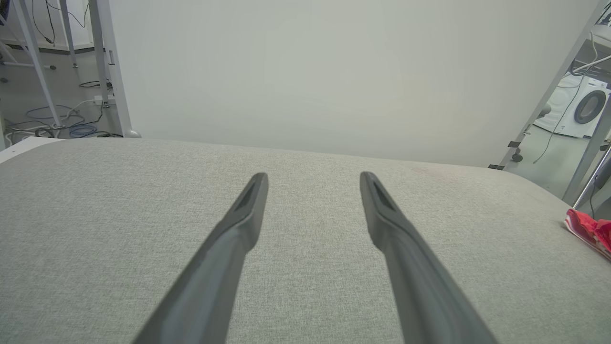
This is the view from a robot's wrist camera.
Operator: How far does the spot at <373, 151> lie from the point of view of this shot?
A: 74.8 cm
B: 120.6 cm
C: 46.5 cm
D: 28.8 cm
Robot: A
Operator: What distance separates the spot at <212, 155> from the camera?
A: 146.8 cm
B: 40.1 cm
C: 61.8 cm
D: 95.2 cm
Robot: B
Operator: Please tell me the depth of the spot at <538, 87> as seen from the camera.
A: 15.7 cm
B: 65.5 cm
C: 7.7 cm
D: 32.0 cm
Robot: B
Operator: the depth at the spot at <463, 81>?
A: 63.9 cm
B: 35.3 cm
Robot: A
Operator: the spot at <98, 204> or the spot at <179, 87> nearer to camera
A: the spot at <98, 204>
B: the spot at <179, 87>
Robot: A
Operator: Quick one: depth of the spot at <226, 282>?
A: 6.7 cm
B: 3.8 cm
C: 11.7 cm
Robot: A
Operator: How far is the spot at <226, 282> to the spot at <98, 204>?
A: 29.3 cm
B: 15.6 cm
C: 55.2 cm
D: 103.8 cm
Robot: A
